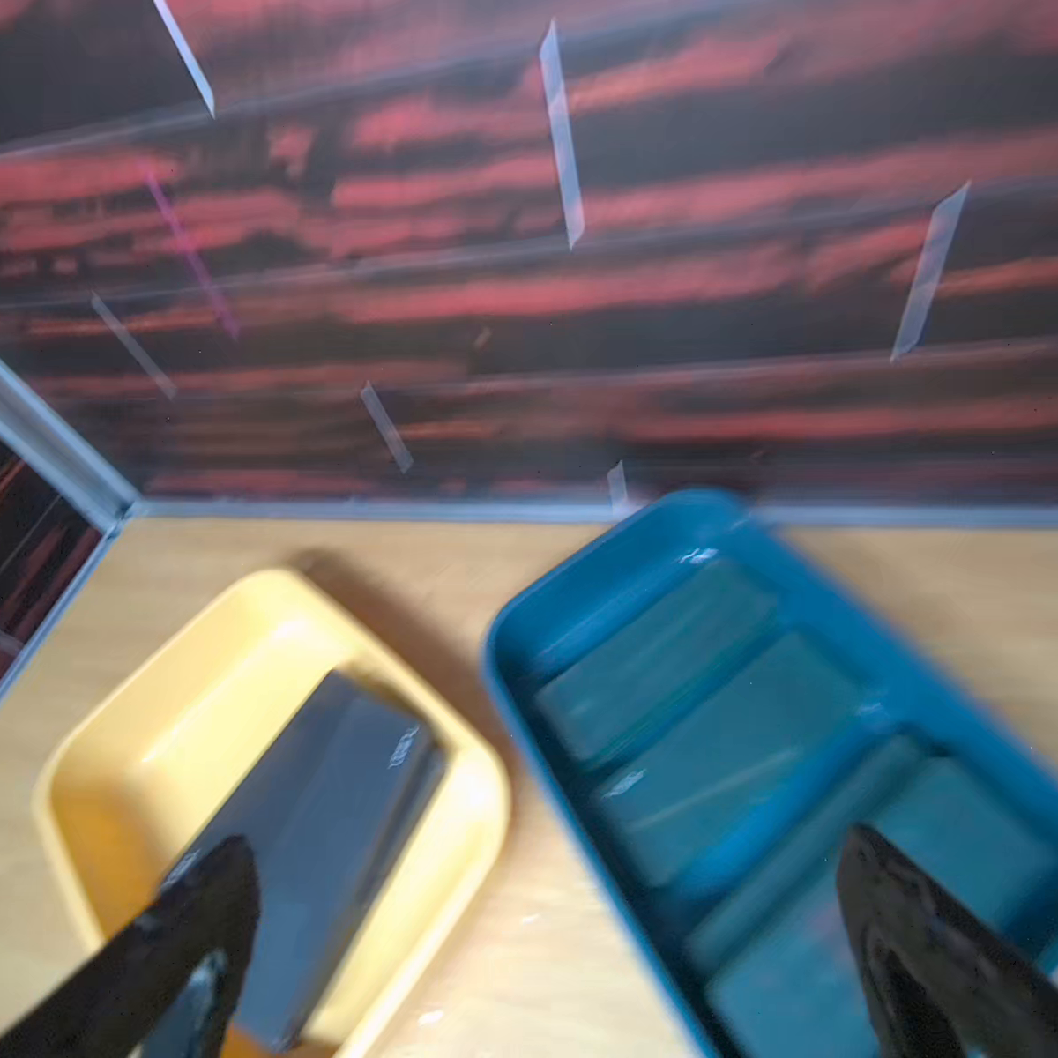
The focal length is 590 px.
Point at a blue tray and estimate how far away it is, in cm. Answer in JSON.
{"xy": [696, 526], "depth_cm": 51.6}
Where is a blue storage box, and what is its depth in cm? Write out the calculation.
Pixel: (713, 853)
Edge pixels: (604, 885), (947, 680)
Span in the image = √((947 − 604)² + (885 − 680)²) = 400 px
True span ≈ 25.0 cm
Depth = focal length × true span / span in the image = 590 × 25.0 / 400 = 36.9 cm
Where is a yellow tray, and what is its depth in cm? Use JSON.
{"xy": [161, 751], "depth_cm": 54.2}
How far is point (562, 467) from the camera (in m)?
0.59
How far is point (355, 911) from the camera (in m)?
0.41
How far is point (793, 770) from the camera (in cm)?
40.3
